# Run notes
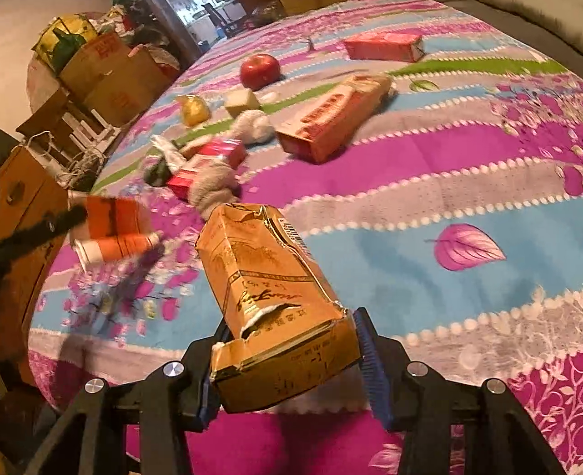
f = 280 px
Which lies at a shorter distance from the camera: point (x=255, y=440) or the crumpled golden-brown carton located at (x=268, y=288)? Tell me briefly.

The crumpled golden-brown carton located at (x=268, y=288), I think.

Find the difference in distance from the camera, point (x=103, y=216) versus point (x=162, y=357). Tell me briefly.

Around 1.4 inches, I think.

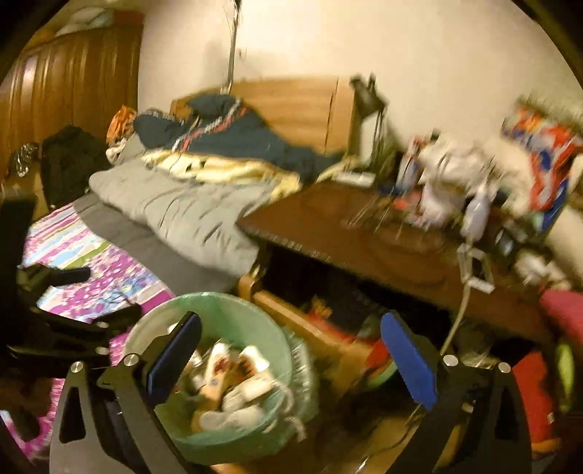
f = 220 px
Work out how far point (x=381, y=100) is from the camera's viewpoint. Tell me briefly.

Roughly 22.6 inches.

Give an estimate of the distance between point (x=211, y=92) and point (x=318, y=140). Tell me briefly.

Roughly 34.4 inches.

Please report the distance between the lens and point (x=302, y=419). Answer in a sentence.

Its depth is about 8.5 inches.

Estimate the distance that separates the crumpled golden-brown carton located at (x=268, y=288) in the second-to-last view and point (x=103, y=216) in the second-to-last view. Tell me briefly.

Best guess: 8.2 inches.

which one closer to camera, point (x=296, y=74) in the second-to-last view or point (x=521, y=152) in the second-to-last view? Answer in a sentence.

Point (x=521, y=152) in the second-to-last view is closest.

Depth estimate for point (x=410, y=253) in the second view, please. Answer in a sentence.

It's roughly 15.7 inches from the lens.

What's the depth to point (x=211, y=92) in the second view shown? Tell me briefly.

Approximately 46.0 inches.

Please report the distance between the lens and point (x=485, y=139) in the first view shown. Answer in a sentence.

Its depth is about 7.8 inches.

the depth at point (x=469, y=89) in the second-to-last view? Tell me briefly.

Looks like 9.9 inches.

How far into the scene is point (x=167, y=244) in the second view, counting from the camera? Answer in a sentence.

I'd estimate 21.9 inches.

